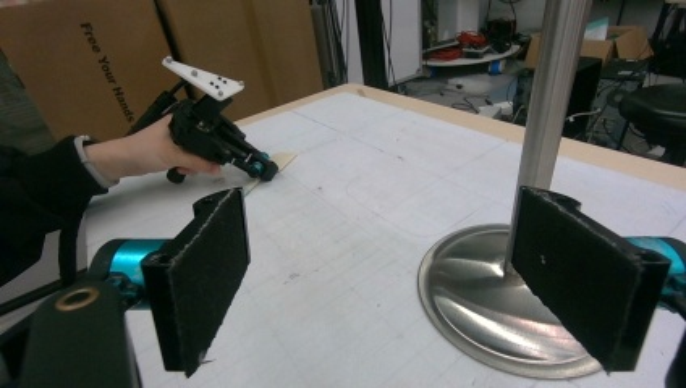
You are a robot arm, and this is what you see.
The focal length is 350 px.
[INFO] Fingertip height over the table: 15 centimetres.
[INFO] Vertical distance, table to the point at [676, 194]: 0 centimetres.
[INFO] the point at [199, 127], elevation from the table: 9 centimetres.
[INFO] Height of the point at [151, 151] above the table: 7 centimetres.
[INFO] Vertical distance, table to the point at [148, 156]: 7 centimetres.
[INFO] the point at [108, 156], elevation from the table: 8 centimetres.
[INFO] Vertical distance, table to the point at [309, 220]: 0 centimetres.
